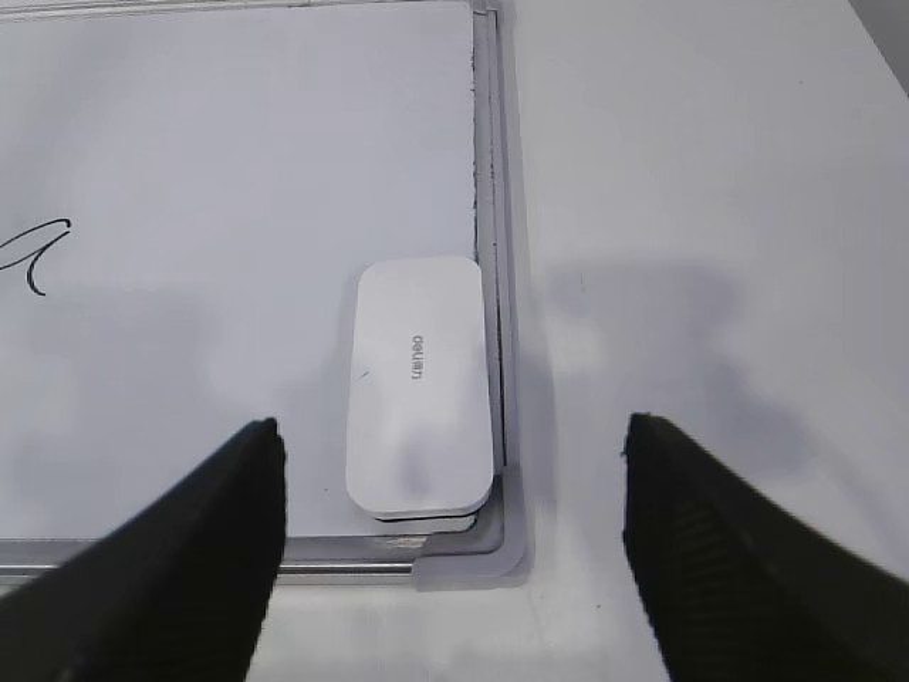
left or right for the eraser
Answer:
Looks like left.
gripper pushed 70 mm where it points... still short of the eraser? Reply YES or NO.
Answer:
YES
